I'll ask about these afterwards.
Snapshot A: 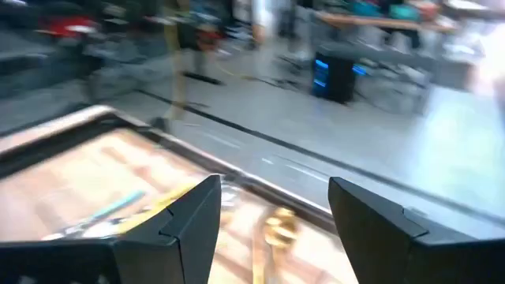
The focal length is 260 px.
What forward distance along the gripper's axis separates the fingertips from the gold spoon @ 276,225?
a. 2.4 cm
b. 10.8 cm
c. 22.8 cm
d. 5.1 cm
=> c
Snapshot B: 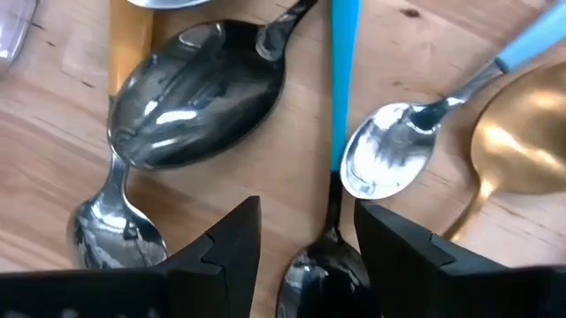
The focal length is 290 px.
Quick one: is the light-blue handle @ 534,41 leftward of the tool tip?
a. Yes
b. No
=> b
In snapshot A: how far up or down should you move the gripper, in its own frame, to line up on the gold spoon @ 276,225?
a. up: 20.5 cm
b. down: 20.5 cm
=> b
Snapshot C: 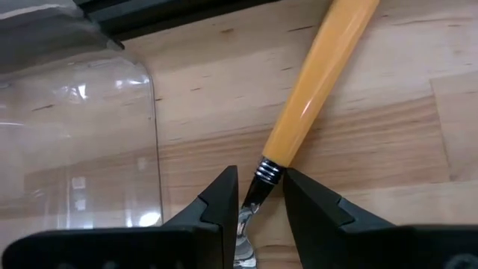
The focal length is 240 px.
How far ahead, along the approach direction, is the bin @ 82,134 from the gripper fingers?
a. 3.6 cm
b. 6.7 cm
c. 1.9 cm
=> a
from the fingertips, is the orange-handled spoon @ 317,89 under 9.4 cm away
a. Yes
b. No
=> a
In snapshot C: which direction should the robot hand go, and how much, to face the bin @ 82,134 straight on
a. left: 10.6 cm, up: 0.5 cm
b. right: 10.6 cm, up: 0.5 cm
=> a
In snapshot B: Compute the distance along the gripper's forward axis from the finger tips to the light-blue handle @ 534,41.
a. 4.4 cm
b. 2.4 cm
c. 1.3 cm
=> c
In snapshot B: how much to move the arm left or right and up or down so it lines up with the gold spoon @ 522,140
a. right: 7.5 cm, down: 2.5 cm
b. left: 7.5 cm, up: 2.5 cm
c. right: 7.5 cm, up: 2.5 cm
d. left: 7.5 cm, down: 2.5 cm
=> c
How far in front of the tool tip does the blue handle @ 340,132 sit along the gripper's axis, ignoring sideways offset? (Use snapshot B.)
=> 1.2 cm.
